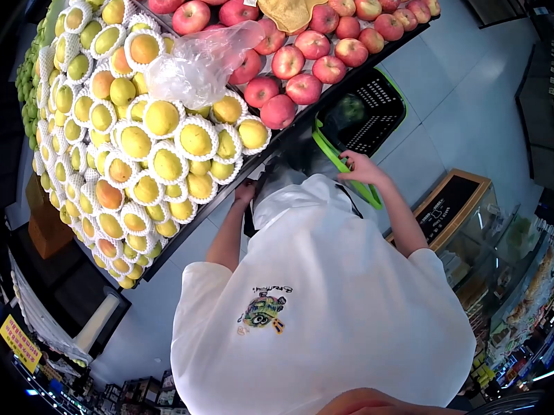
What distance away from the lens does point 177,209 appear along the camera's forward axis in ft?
1.685

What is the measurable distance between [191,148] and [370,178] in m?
0.443

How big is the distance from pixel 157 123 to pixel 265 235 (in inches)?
11.67

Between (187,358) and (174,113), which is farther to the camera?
(174,113)

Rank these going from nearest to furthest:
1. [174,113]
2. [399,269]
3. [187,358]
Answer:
[187,358]
[399,269]
[174,113]

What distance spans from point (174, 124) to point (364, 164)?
47.4 cm

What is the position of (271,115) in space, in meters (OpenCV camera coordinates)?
(-0.013, -0.196, 0.427)

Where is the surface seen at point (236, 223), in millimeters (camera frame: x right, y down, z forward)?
(-113, 44, 580)

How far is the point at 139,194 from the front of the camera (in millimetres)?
413

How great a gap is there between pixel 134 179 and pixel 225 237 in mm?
265

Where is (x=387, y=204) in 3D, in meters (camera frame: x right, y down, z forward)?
(0.275, -0.005, 0.481)

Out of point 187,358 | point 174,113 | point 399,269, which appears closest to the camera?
point 187,358

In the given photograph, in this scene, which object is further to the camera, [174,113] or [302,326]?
[174,113]

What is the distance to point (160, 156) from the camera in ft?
1.274

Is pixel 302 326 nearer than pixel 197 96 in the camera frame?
Yes

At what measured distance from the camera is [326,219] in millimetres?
402

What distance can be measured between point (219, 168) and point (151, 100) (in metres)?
0.227

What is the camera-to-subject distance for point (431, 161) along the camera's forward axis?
1.416 m

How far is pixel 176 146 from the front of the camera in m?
0.393

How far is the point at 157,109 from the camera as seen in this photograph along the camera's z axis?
316 mm

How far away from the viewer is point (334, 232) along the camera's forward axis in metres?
0.370

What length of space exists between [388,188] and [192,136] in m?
0.470

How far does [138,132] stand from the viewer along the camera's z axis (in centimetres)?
34.6
